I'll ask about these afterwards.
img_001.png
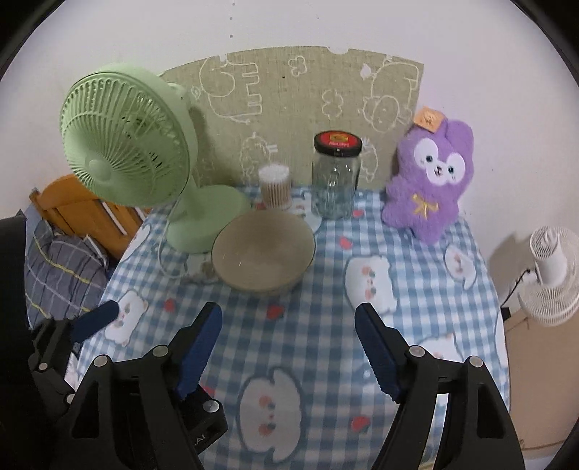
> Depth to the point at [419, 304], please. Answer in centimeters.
27 centimetres
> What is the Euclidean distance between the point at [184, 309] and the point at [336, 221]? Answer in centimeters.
29 centimetres
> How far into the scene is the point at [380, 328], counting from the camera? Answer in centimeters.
9 centimetres
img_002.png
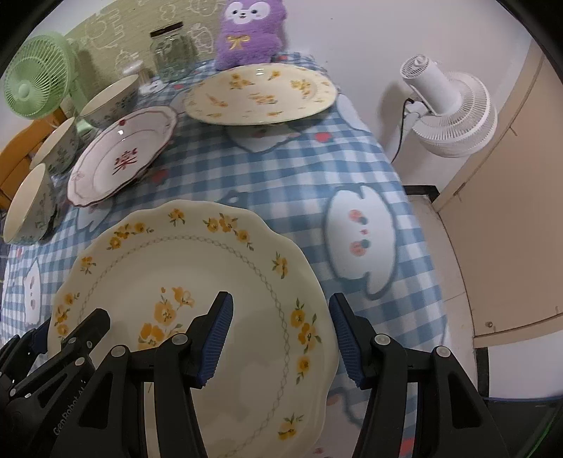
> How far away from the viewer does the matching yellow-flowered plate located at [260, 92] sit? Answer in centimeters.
27 centimetres
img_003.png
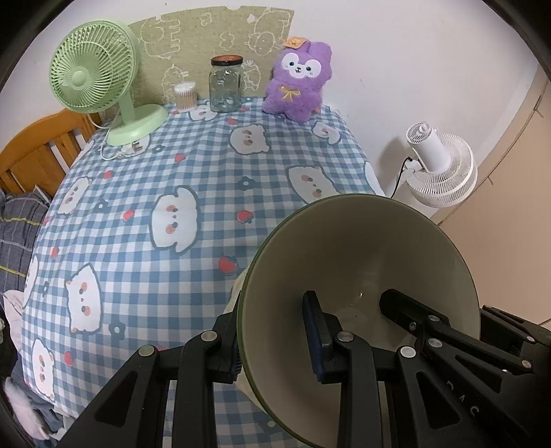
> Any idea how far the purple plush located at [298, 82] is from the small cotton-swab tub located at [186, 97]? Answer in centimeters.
26 centimetres
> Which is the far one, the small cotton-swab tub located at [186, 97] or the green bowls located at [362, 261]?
the small cotton-swab tub
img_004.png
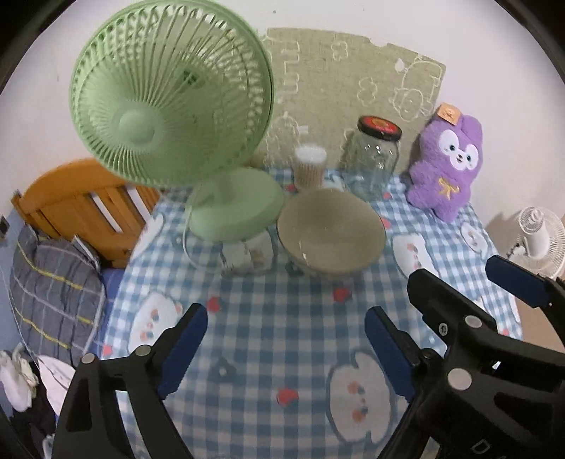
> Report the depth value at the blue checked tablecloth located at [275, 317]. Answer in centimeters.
25 centimetres
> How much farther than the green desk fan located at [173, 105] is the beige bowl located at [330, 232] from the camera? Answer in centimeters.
16 centimetres
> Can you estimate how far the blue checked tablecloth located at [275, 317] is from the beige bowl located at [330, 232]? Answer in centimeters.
13 centimetres
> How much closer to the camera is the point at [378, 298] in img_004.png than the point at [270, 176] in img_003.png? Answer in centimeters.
8 centimetres
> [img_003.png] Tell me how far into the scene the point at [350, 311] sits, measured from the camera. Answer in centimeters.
13 centimetres
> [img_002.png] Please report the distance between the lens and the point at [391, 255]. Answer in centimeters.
17 centimetres
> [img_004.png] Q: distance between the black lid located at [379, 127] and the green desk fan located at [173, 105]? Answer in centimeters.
27 centimetres
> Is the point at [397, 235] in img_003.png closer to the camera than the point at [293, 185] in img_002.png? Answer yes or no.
yes
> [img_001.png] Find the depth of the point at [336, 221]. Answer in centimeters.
38 centimetres
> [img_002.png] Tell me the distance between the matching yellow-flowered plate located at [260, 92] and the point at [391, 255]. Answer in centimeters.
29 centimetres
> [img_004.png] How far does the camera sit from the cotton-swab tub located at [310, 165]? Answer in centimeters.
33 centimetres
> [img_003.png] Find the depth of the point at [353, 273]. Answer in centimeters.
13 centimetres
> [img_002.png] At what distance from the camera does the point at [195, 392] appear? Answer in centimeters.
11 centimetres
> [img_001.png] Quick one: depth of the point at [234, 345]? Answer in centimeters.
26 centimetres
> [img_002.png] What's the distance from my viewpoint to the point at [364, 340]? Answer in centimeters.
8 centimetres
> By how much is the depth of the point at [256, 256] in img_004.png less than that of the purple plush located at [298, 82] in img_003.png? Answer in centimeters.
7 centimetres
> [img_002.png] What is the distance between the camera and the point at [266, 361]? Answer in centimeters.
12 centimetres
